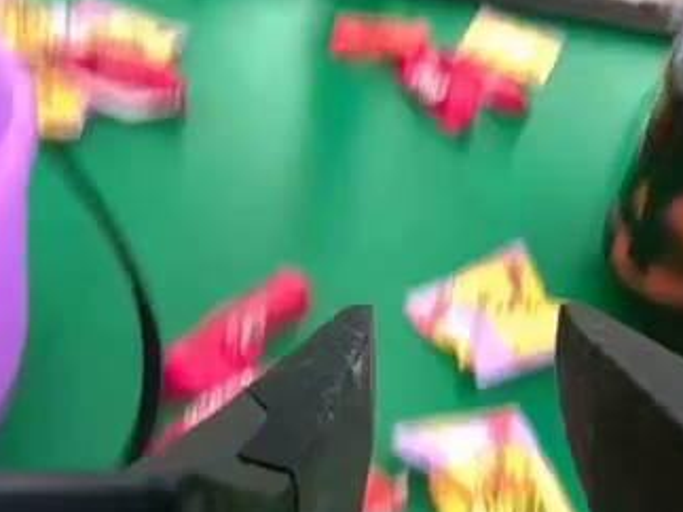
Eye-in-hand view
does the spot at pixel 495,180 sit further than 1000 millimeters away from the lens No.
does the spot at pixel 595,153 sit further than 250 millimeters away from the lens Yes.
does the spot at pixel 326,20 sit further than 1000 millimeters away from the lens No.
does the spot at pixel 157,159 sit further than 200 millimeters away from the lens Yes.
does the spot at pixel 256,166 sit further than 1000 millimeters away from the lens No.
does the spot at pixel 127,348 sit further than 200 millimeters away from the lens Yes.
